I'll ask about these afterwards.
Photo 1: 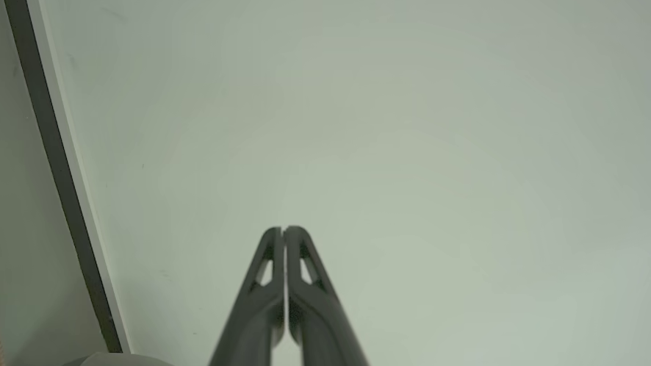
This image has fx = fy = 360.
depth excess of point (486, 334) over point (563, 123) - 8.7 inches
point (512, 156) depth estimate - 29.5 inches
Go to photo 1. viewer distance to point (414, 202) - 30.6 inches
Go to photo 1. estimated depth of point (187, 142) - 26.8 inches
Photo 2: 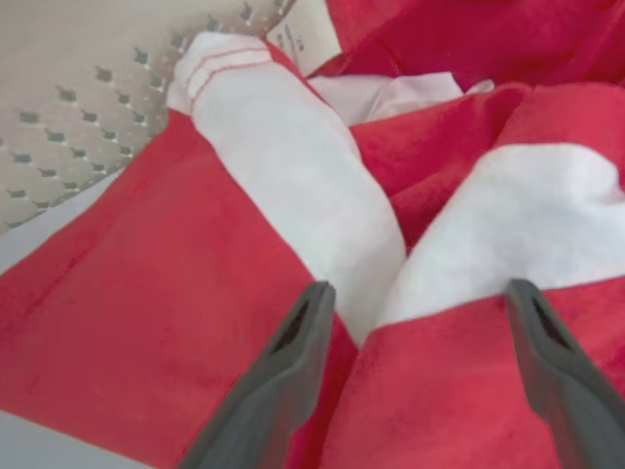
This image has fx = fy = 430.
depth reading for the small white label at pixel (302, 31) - 6.0 inches
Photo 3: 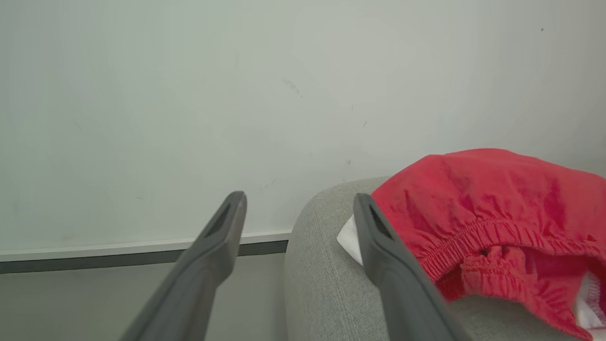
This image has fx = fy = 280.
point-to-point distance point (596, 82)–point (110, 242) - 48.0 inches
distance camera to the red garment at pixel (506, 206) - 6.9 inches
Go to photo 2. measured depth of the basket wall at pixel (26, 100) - 5.6 inches
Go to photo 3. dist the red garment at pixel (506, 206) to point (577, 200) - 2.3 inches
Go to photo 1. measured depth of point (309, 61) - 25.4 inches
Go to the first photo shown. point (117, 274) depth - 31.2 inches
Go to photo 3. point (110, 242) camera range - 25.2 inches
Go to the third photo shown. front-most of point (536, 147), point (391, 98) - point (391, 98)
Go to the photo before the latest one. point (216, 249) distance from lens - 5.0 inches
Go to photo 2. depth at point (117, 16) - 5.3 inches
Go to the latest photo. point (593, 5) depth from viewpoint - 21.4 inches
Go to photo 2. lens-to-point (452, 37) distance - 5.7 inches
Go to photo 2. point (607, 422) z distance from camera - 2.2 inches
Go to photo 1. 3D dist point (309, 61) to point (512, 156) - 17.2 inches
